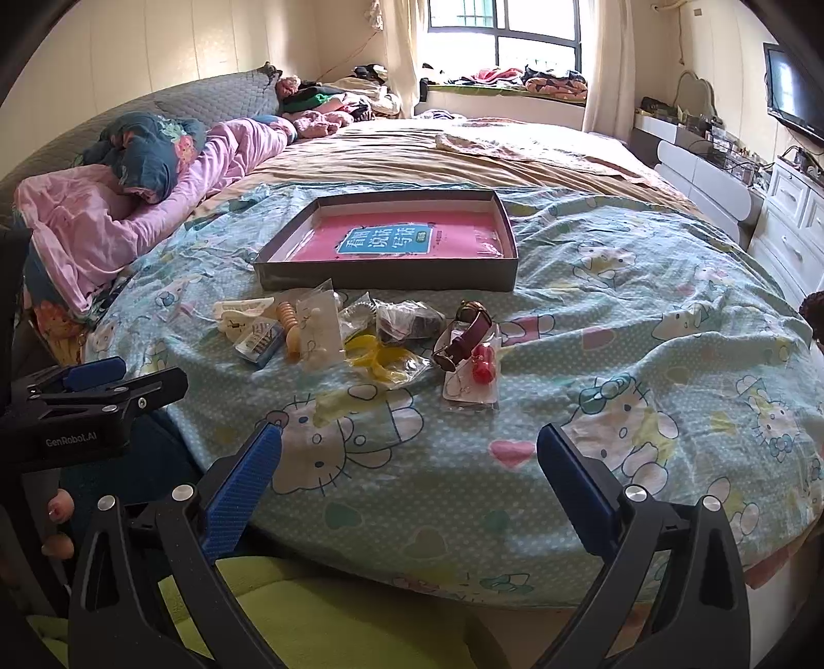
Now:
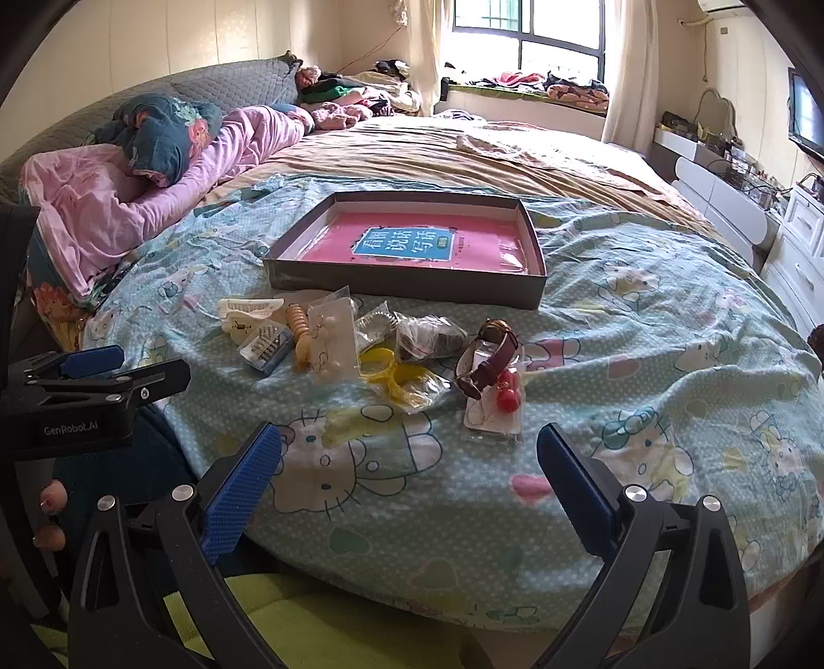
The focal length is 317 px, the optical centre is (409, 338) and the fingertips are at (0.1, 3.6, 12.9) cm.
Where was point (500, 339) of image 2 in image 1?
[473, 318]
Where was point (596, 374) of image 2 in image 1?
[570, 346]
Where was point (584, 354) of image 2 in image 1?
[559, 329]
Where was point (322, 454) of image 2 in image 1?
[314, 433]
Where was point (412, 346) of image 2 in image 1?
[391, 328]
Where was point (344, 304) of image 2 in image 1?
[329, 296]
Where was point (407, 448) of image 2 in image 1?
[391, 421]
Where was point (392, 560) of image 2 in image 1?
[383, 531]
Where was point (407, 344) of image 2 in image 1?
[386, 327]
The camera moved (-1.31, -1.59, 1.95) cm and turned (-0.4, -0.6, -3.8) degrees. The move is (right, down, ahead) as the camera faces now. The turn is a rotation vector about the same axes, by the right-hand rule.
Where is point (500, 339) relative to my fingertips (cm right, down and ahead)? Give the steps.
In image 1: (473, 318)
Lens distortion: small
With the camera's turn undone = (473, 318) rotated by (0.4, 0.6, 3.8) degrees = (478, 320)
Shift in x = 478 - 500 = -22 px
Pixels from centre = 478 - 409 = 69 px
Depth = (focal length * move right - pixels from centre * move ahead) / shift = (317 * (-1.31) - 69 * 1.95) / (-22) = (-415.27 - 134.55) / (-22) = -549.82 / (-22) = 25.0 cm
Right of the camera: about 7.4 cm
Down from the camera: about 0.1 cm
From the fingertips = (right, down, depth) - fingertips = (7.4, 0.1, 25.0) - (0.1, 3.6, 12.9) = (7.3, -3.5, 12.1) cm
Between the fingers? no
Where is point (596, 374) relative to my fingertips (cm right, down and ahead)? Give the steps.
In image 1: (570, 346)
Lens distortion: too large to triangulate
Depth: about 22.8 cm
Right of the camera: about 15.5 cm
Down from the camera: about 3.0 cm
From the fingertips = (right, down, depth) - fingertips = (15.5, 3.0, 22.8) - (0.1, 3.6, 12.9) = (15.4, -0.6, 9.9) cm
Between the fingers? no
